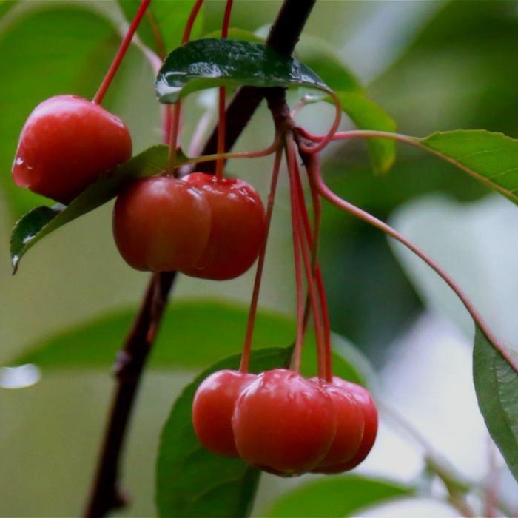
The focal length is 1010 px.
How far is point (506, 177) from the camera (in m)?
0.124
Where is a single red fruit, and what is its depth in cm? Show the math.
Position in the image: (68, 147)
Opposite edges: (12, 175), (121, 121)
Size in the image = √((121 - 12)² + (175 - 121)²) = 122 px
Actual size ≈ 1.3 cm
Depth = focal length · actual size / size in the image = 1010 · 1.3 / 122 = 10.8 cm
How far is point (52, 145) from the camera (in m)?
0.105
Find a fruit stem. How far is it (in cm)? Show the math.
Position in the image: (307, 261)
Opposite edges: (293, 163), (325, 379)
Size in the image = √((325 - 293)² + (379 - 163)²) = 218 px
Actual size ≈ 2.5 cm
Depth = focal length · actual size / size in the image = 1010 · 2.5 / 218 = 11.6 cm
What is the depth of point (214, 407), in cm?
11.2
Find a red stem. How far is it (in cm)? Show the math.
Position in the image: (260, 264)
Opposite edges: (244, 374), (280, 148)
Size in the image = √((280 - 244)² + (374 - 148)²) = 229 px
Actual size ≈ 2.6 cm
Depth = focal length · actual size / size in the image = 1010 · 2.6 / 229 = 11.5 cm
